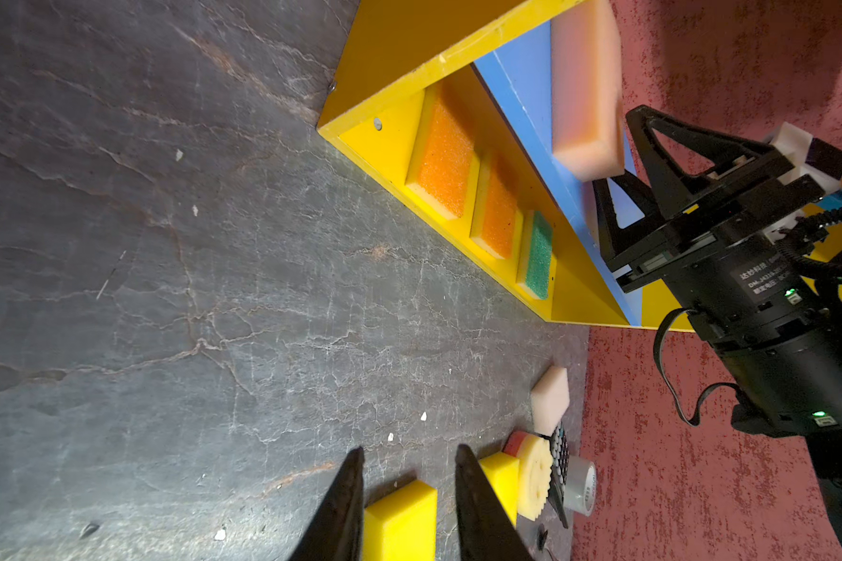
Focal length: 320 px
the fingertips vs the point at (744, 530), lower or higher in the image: higher
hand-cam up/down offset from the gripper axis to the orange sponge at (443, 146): up by 5.8 centimeters
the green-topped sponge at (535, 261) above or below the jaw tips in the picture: above
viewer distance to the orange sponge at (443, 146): 31.3 centimeters
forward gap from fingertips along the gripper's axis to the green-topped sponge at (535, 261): 37.6 centimeters
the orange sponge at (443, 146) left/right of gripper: right
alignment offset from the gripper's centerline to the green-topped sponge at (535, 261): right by 19.1 centimeters, down by 10.1 centimeters
